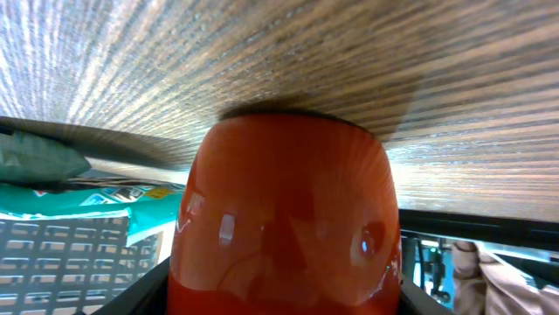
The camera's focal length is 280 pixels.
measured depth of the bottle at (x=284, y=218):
60 mm
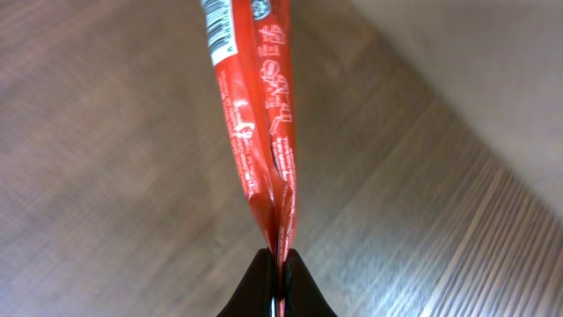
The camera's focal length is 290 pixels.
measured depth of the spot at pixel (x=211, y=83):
146 mm
